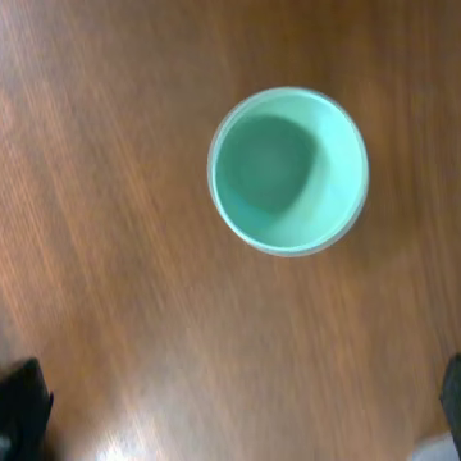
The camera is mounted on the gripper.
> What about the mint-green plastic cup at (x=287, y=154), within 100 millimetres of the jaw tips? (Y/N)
N
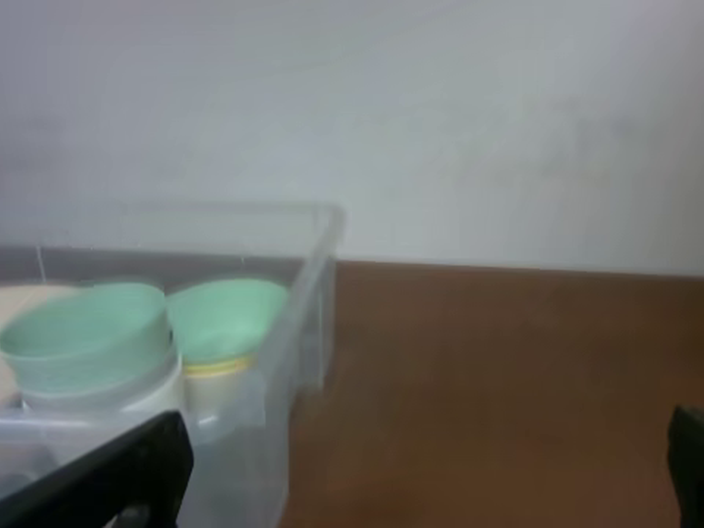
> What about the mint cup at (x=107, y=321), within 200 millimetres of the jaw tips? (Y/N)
N
